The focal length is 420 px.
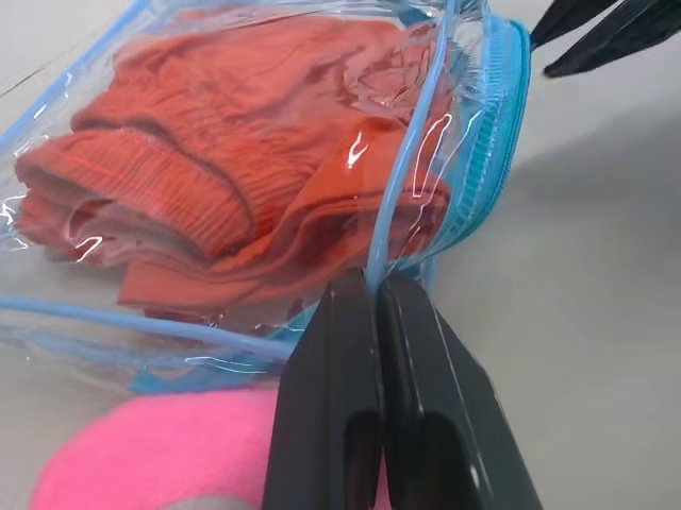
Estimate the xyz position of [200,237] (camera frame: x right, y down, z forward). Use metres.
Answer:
(-0.045, -0.006, 0.134)

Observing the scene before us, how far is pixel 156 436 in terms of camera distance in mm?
89

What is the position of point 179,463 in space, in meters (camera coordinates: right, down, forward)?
(-0.033, 0.042, 0.084)

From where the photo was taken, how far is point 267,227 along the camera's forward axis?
0.128 metres

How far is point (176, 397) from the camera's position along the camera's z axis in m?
0.098

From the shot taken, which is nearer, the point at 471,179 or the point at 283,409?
the point at 283,409

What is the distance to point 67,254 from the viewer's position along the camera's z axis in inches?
6.21

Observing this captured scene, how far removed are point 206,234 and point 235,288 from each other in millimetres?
20

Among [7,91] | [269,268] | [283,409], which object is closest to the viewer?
[283,409]

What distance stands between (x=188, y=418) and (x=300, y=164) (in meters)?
0.079

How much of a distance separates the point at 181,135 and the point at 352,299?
0.353 ft

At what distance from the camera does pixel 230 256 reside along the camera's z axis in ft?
0.435

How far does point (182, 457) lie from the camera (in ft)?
0.278

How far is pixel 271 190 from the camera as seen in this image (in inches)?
5.10

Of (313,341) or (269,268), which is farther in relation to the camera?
(269,268)

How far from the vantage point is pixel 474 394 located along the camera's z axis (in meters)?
0.060

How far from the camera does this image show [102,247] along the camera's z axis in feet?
0.495

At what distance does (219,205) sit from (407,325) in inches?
3.35

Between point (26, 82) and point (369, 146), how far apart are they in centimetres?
26.5

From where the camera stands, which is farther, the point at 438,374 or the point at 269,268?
the point at 269,268

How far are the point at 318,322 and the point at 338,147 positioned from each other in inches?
2.79

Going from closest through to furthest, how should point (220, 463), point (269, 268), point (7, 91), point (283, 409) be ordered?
1. point (283, 409)
2. point (220, 463)
3. point (269, 268)
4. point (7, 91)

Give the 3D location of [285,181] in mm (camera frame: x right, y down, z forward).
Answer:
(-17, -23, 130)
